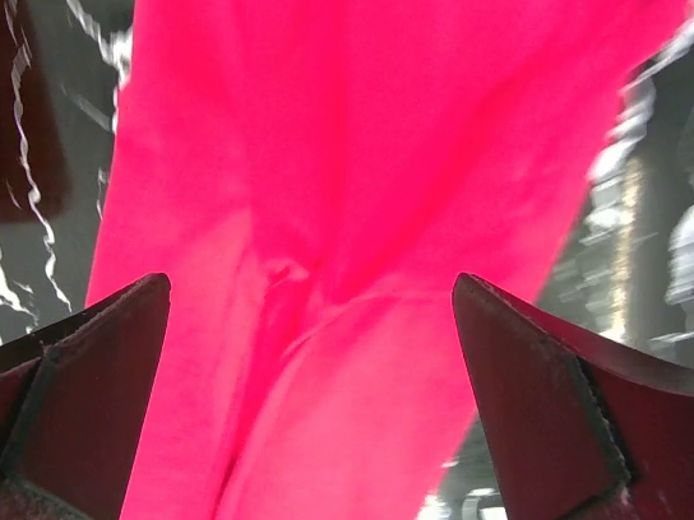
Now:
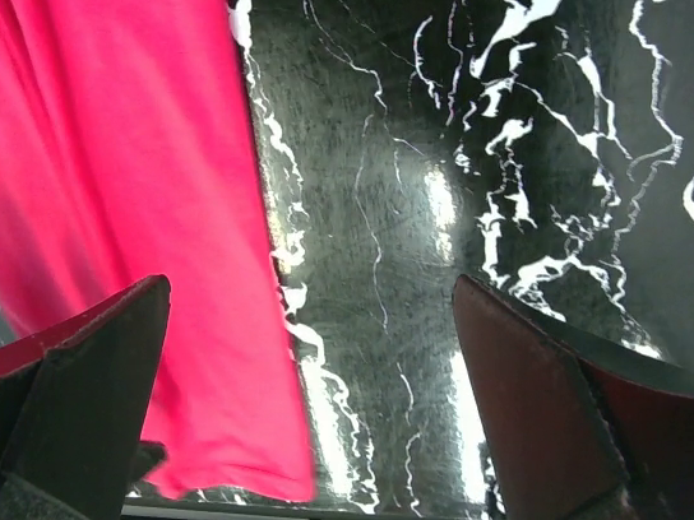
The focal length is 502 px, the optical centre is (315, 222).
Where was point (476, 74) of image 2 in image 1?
out of view
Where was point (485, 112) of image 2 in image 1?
out of view
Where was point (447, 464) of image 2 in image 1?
out of view
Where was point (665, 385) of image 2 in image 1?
on the gripper
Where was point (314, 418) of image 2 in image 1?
out of view
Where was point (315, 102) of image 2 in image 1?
hidden
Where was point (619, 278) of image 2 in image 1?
out of view
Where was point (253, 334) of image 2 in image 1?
out of view
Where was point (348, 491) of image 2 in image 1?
out of view
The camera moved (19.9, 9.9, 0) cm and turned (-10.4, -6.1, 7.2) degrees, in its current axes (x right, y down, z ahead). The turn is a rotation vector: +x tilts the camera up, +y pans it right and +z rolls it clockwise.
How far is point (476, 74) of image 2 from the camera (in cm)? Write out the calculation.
In image 1: out of view, so can't triangulate
Estimated depth ≈ 22.4 cm
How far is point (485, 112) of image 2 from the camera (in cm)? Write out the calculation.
In image 1: out of view, so can't triangulate
Estimated depth ≈ 23.1 cm
